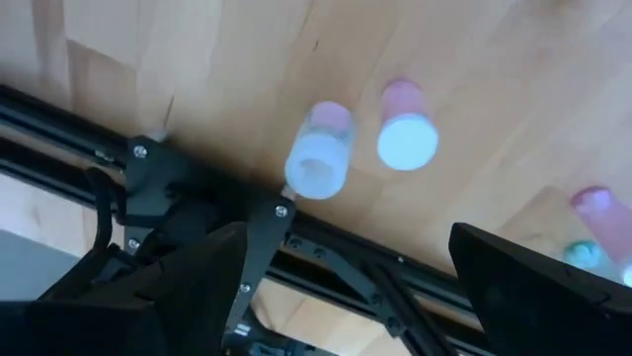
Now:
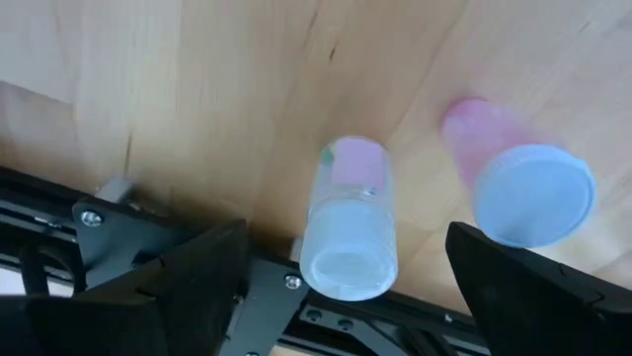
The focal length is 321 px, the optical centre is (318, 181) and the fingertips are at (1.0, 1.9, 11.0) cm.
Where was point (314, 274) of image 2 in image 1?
[294, 173]
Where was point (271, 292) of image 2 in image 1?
[264, 220]
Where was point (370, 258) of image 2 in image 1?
[329, 165]
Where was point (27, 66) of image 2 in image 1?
[111, 41]
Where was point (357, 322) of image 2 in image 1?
[330, 252]
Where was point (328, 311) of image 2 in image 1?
[307, 240]
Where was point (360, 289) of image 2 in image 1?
[321, 189]
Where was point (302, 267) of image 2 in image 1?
[287, 170]
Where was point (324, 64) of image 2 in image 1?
[310, 52]
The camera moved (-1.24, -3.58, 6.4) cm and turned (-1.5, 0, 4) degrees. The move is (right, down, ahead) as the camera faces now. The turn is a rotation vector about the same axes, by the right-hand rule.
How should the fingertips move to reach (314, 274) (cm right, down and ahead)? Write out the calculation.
In image 1: (294, 173)
Lens distortion: small
With the camera's turn undone = (294, 173) rotated by (1.5, 0, -4) degrees = (293, 166)
Parallax in y = 166 − 274 = -108 px
Pixels from centre = 166 − 181 = -15 px
Depth = (focal length × move down − pixels from centre × move ahead) / parallax = (321 × (-3.58) − (-15) × 6.4) / (-108) = (-1149.18 − (-96)) / (-108) = -1053.18 / (-108) = 9.8 cm
Right of the camera = (x − centre x) × depth / focal length = (314 − 318) × 9.8 / 321 = -0.1 cm
Down from the camera = (y − centre y) × depth / focal length = (274 − 181) × 9.8 / 321 = 2.8 cm
From the fingertips = (right, down, depth) − fingertips = (-0.1, 2.8, 9.8) − (1.0, 1.9, 11.0) = (-1.1, 0.9, -1.2) cm
Would the fingertips close on that exact spot? yes
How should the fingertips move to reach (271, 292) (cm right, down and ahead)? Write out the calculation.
In image 1: (264, 220)
Lens distortion: small
With the camera's turn undone = (264, 220) rotated by (1.5, 0, -4) degrees = (267, 215)
Parallax in y = 215 − 292 = -77 px
Pixels from centre = 215 − 181 = 34 px
Depth = (focal length × move down − pixels from centre × move ahead) / parallax = (321 × (-3.58) − 34 × 6.4) / (-77) = (-1149.18 − 217.6) / (-77) = -1366.78 / (-77) = 17.8 cm
Right of the camera = (x − centre x) × depth / focal length = (271 − 318) × 17.8 / 321 = -2.6 cm
Down from the camera = (y − centre y) × depth / focal length = (292 − 181) × 17.8 / 321 = 6.2 cm
From the fingertips = (right, down, depth) − fingertips = (-2.6, 6.2, 17.8) − (1.0, 1.9, 11.0) = (-3.6, 4.3, 6.8) cm
Would the fingertips close on that exact spot? no
